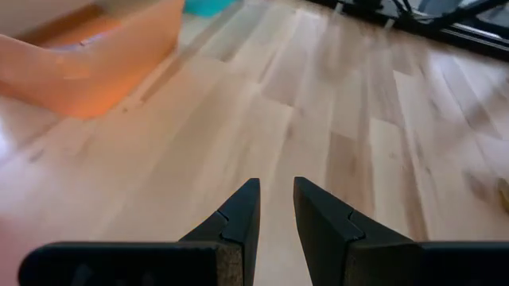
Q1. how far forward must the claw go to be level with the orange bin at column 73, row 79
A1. The remaining forward travel before the fingers are even with the orange bin at column 73, row 79 is 8.8 centimeters.

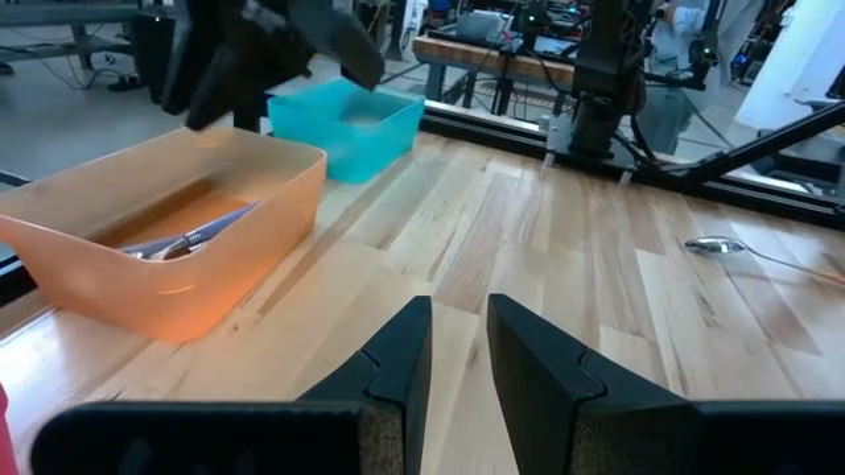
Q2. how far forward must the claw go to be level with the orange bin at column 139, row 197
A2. The remaining forward travel before the fingers are even with the orange bin at column 139, row 197 is 22.7 centimeters.

